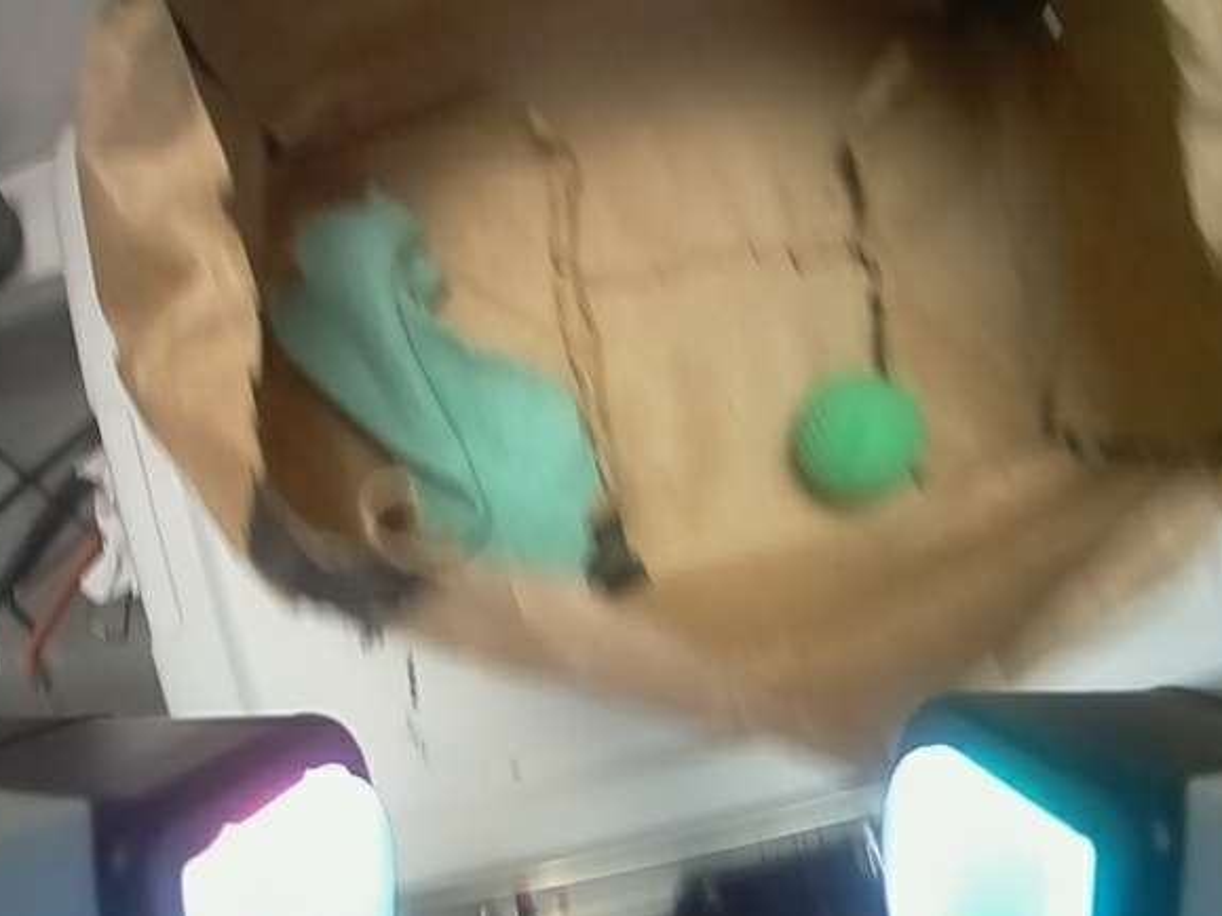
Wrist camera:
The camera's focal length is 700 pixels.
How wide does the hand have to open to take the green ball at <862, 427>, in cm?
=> 4.3 centimetres wide.
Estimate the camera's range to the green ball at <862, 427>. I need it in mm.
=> Approximately 231 millimetres.
